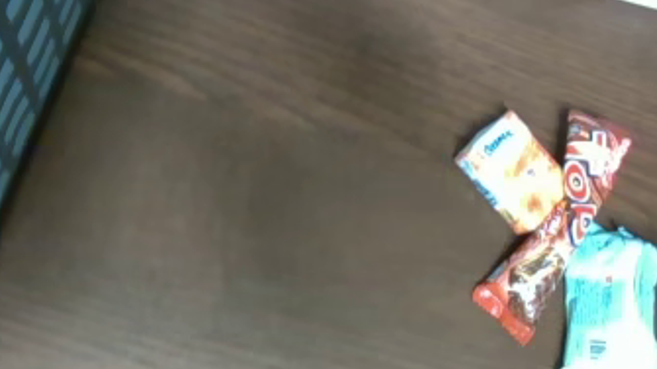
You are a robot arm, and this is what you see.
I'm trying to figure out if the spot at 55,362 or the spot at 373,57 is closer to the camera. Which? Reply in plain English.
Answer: The nearer to the camera, of the spot at 55,362 and the spot at 373,57, is the spot at 55,362.
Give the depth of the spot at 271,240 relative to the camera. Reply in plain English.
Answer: Relative to the camera, the spot at 271,240 sits at a depth of 42.6 cm.
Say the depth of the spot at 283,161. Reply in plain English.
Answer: The camera depth at the spot at 283,161 is 44.2 cm.
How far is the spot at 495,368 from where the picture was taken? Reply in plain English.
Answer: From where the picture was taken, the spot at 495,368 is about 42.5 cm away.
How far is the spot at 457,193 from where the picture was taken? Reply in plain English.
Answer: The range from the camera to the spot at 457,193 is 45.5 cm.
